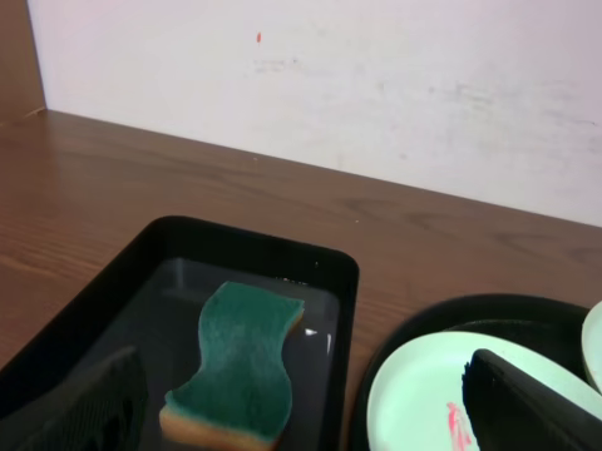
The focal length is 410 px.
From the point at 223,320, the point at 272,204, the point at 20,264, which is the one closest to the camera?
the point at 223,320

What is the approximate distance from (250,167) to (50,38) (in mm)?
360

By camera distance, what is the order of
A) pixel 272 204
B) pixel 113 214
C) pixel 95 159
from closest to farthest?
pixel 113 214 < pixel 272 204 < pixel 95 159

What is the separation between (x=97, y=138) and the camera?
597mm

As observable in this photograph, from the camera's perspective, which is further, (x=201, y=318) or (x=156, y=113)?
(x=156, y=113)

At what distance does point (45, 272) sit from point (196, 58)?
36.5 centimetres

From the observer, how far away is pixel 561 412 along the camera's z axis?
0.064m

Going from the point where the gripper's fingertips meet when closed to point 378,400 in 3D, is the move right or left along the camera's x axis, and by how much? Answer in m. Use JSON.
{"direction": "right", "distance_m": 0.050}

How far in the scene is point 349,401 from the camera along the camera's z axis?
11.01 inches

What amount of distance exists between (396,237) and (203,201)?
0.763 feet

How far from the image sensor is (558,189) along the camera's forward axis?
0.564 m

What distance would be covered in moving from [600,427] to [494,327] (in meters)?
0.331

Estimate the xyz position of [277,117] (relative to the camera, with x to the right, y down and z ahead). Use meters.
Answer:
(-0.033, -0.158, 0.594)

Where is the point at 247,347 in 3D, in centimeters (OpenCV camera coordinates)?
(-3.5, 8.2, 27.2)

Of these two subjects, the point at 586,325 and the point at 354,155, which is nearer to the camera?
the point at 586,325

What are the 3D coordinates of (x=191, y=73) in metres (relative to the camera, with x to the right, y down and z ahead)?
(-0.158, -0.220, 0.589)

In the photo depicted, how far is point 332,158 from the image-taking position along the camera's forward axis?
0.609m

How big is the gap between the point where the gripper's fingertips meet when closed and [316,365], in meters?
0.219

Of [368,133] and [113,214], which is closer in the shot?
[113,214]

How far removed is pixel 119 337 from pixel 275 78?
404 millimetres

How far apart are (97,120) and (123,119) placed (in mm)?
47

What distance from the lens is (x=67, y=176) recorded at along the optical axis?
493 millimetres

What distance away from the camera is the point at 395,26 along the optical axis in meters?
0.505

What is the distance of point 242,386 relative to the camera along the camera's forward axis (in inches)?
9.68

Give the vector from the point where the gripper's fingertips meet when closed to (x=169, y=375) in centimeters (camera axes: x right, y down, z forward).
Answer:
(-9.0, 6.9, 18.5)

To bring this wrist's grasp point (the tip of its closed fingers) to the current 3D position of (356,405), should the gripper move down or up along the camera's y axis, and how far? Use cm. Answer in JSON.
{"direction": "down", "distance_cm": 8.3}

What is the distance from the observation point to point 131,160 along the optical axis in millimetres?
552
